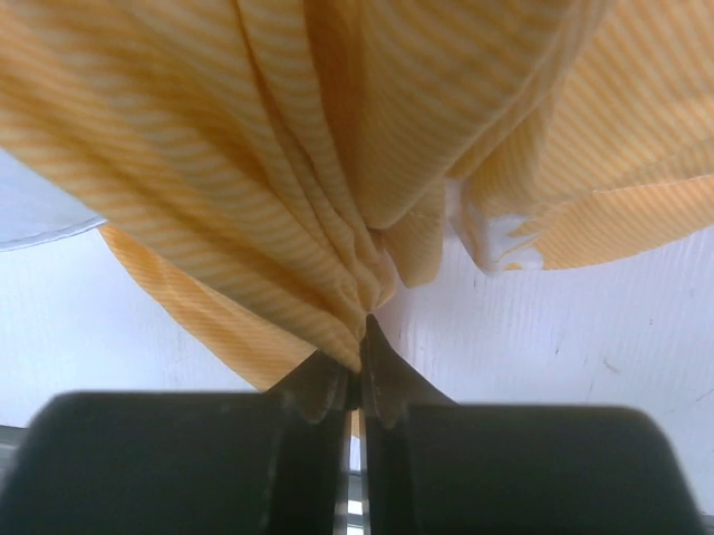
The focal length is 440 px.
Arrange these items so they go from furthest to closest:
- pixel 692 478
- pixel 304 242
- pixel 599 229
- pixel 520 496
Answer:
pixel 692 478, pixel 599 229, pixel 304 242, pixel 520 496

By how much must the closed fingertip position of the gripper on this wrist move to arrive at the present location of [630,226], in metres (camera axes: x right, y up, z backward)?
(0.107, 0.034, -0.016)

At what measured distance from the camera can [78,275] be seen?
0.25 metres

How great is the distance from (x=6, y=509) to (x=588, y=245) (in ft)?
0.62

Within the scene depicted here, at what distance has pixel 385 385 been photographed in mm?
85

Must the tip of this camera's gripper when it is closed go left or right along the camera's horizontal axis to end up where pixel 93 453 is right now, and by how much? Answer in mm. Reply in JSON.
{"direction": "left", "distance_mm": 18}

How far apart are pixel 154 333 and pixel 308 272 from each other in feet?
0.62

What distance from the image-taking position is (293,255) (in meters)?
0.10

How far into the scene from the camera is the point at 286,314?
10.4cm

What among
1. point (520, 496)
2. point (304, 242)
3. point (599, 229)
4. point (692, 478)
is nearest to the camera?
point (520, 496)

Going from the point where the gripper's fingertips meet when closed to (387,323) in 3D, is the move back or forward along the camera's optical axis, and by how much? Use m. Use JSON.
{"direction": "forward", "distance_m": 0.077}

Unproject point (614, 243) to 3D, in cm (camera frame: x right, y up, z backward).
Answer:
(10.3, 1.1, -17.4)

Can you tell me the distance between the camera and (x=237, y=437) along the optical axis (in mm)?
32

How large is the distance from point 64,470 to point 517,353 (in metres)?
0.23

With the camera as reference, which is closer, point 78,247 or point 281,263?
point 281,263

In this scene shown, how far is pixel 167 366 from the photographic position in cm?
25.8

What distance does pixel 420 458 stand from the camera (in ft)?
0.10

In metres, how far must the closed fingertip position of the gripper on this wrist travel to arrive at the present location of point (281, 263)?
0.05

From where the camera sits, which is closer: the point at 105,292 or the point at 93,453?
the point at 93,453

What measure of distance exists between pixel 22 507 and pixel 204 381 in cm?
24.1

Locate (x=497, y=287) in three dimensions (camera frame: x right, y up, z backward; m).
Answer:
(0.070, -0.008, -0.218)

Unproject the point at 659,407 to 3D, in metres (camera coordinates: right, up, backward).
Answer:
(0.162, -0.074, -0.230)

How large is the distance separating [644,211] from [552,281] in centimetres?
6.2

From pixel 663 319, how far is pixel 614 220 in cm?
8.4

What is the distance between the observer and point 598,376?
0.23 meters

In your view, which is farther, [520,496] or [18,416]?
[18,416]

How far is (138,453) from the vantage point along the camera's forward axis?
0.103 feet
